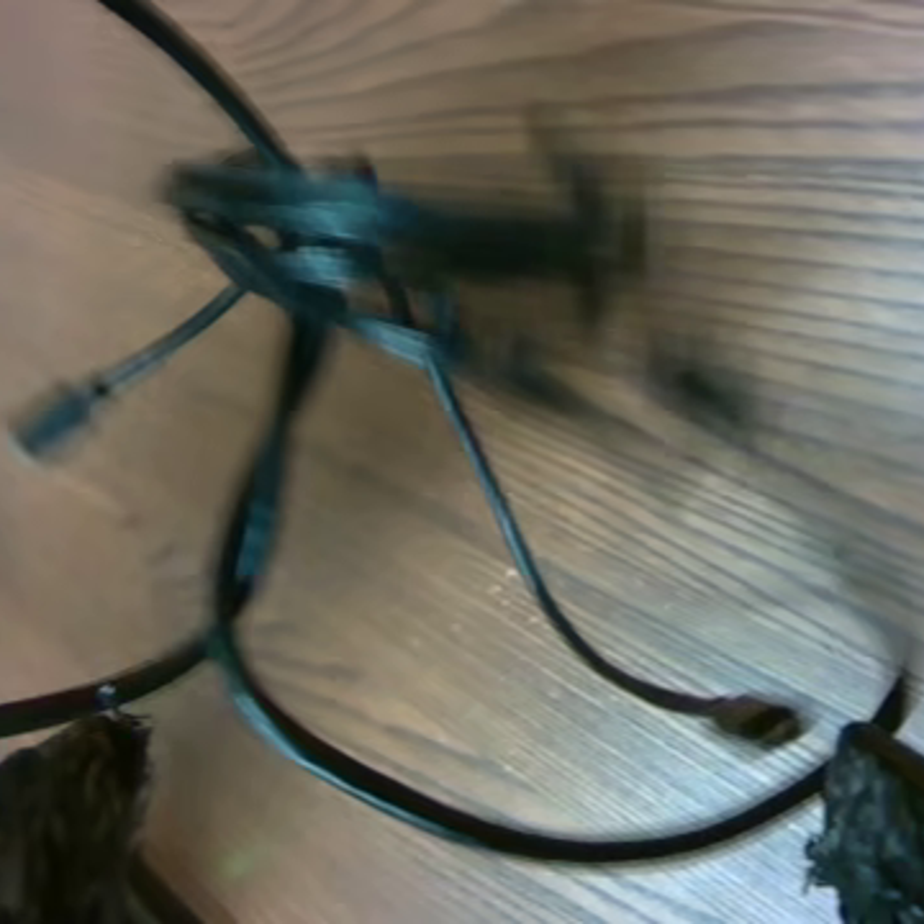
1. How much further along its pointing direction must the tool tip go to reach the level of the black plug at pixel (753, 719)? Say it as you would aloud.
six inches
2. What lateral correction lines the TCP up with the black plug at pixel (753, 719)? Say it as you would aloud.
right by three inches
